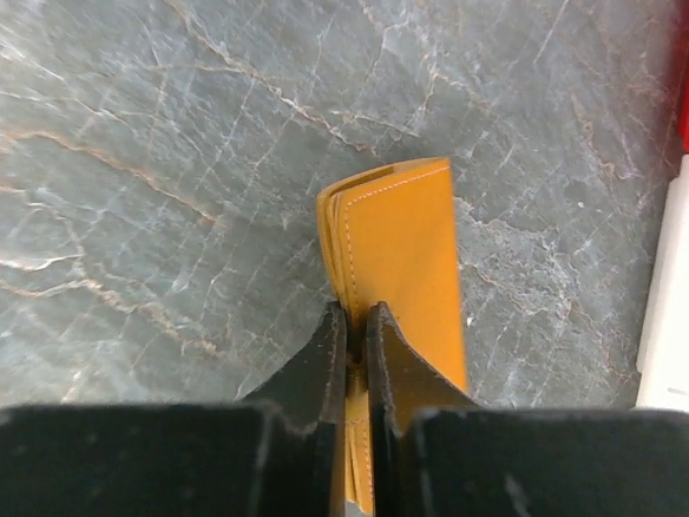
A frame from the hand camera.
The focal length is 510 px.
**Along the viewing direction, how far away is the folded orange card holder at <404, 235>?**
around 16.1 centimetres

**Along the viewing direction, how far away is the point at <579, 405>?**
around 25.5 centimetres

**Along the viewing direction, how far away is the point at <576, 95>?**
around 21.7 centimetres

